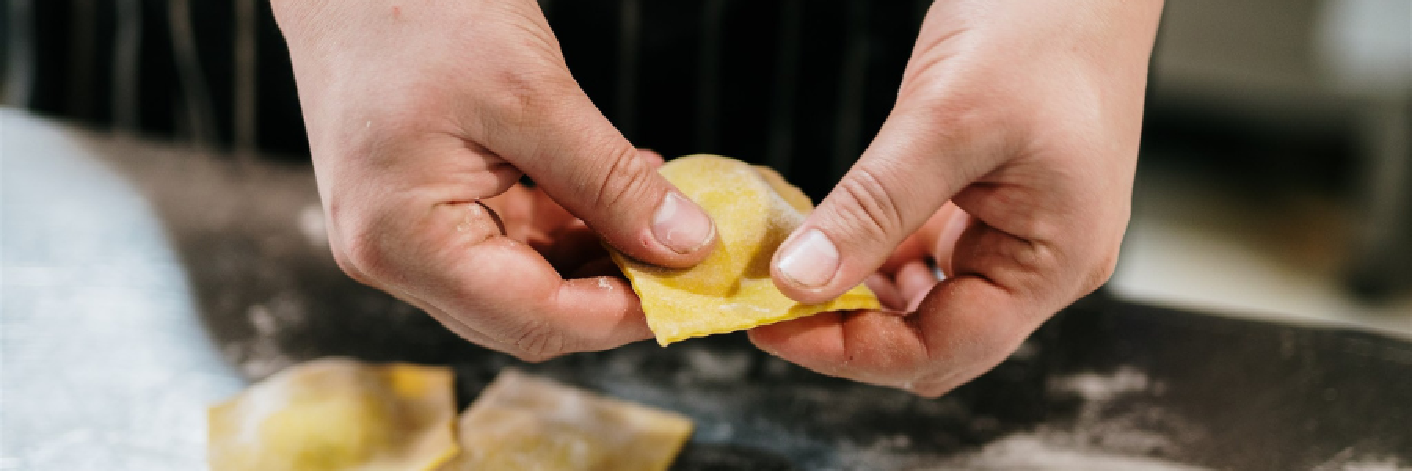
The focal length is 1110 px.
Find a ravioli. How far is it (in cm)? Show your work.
Pixel: (733, 259)
Endpoints: (667, 344), (777, 175)
Apparent size = sqrt((777 - 667)^2 + (344 - 175)^2) = 202 px
Real size ≈ 5.2 cm
Distance from the camera = focal length * real size / apparent size = 1110 * 5.2 / 202 = 28.6 cm
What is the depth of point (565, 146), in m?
0.246
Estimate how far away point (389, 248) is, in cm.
25.3
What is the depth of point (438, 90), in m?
0.237
